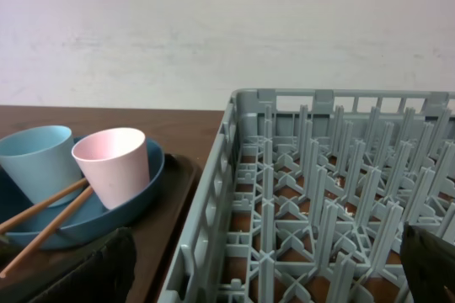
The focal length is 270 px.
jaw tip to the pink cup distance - 25.3cm
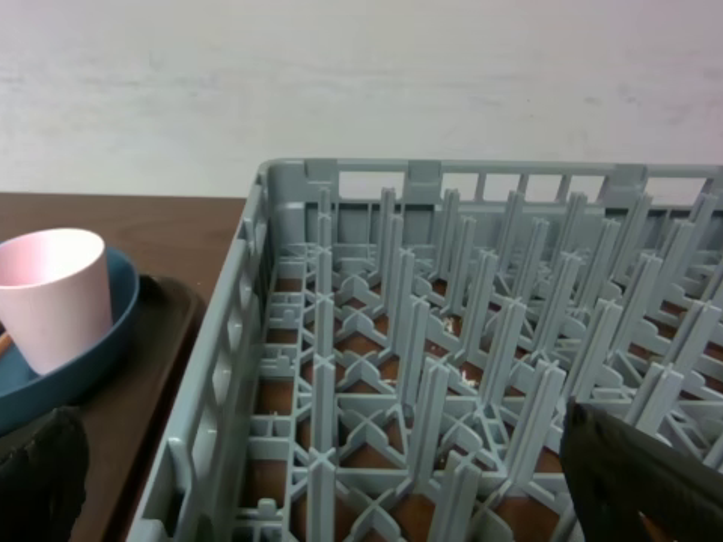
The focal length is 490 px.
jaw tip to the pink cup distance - 25.1cm
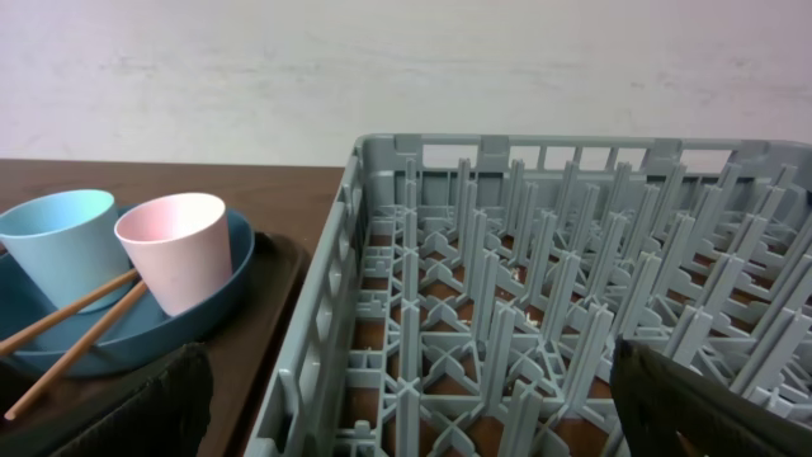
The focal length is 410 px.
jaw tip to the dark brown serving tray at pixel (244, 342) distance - 25.5cm
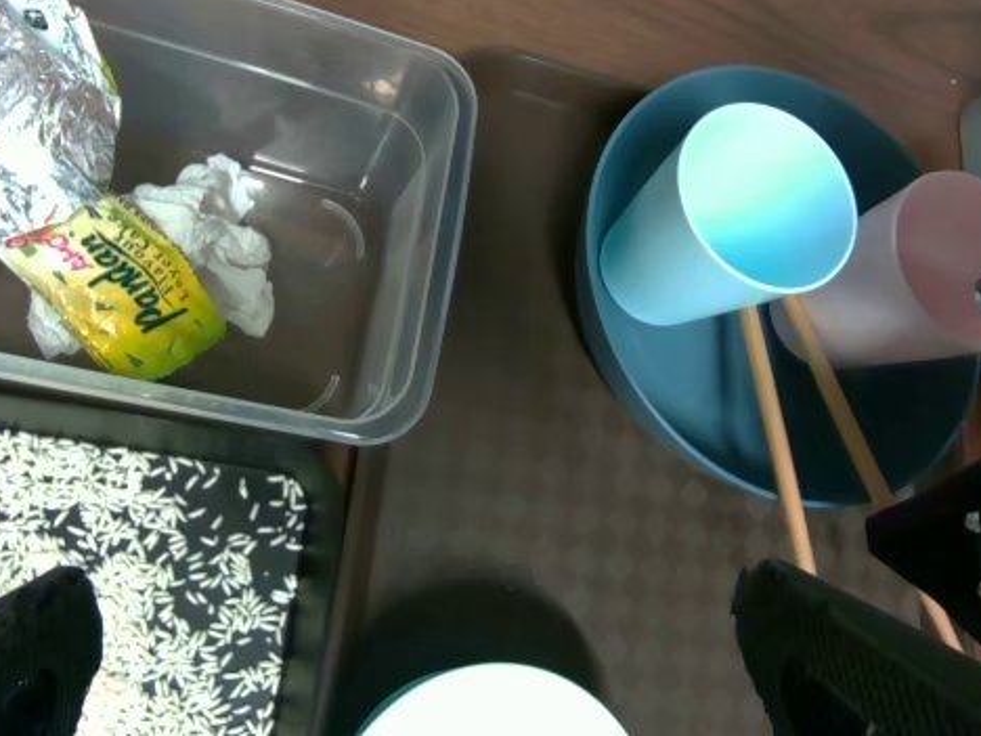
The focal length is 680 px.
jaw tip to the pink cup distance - 25.8cm
